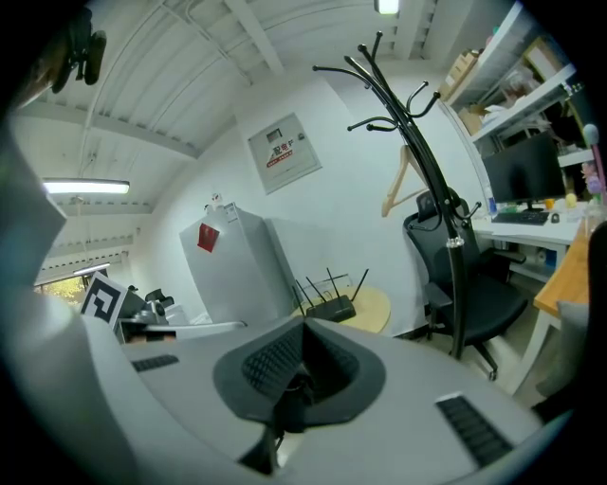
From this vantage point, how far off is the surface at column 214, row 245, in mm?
840
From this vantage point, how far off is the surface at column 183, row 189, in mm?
1718
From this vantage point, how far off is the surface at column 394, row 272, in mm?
922
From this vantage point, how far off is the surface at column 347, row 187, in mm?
948
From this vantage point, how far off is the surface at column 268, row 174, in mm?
1089
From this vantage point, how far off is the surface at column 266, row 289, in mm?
837
